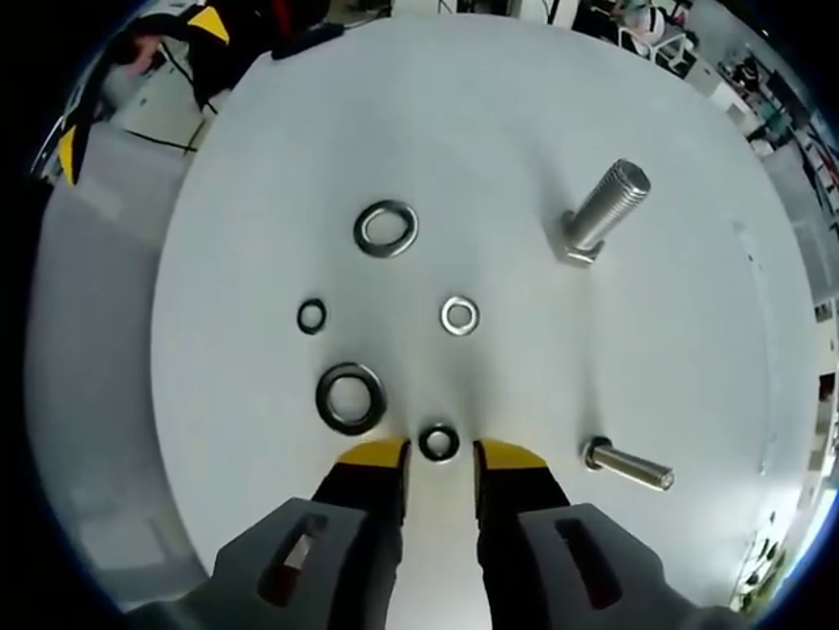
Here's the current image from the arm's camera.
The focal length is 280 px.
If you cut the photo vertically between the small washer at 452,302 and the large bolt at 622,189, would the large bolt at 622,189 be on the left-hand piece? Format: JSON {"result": "no"}
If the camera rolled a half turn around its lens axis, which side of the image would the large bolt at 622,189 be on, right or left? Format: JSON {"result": "left"}
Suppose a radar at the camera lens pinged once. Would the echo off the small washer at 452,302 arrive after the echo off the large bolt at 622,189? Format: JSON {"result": "yes"}
